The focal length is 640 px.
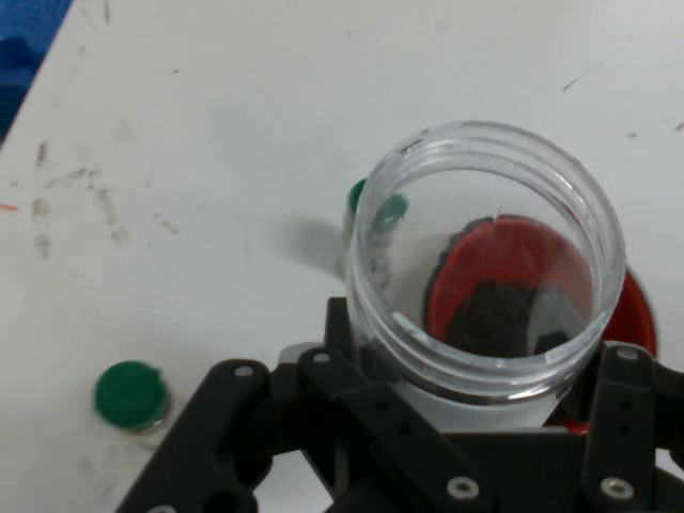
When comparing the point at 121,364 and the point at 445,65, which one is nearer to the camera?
the point at 121,364

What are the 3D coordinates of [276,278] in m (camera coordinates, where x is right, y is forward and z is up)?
(-0.051, 0.490, -0.018)

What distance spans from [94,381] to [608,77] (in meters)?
0.498

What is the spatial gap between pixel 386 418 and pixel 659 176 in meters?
0.513

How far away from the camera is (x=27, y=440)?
1.421ft

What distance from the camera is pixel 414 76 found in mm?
576

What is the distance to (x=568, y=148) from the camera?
55.4 cm

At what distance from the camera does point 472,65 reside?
585mm

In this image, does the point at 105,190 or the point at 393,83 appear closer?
the point at 105,190

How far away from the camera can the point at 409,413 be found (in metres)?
0.115

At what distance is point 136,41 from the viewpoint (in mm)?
570

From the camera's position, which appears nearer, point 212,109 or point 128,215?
point 128,215

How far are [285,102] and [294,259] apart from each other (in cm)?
14.7

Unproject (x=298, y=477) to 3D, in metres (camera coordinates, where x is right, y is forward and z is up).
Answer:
(-0.030, 0.434, -0.148)

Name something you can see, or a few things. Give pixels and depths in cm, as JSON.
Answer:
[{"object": "green disc", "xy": [129, 393], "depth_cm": 35.1}]

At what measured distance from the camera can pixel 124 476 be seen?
0.428 metres

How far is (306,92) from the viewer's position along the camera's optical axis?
561 mm

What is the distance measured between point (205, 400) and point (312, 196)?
1.306 ft
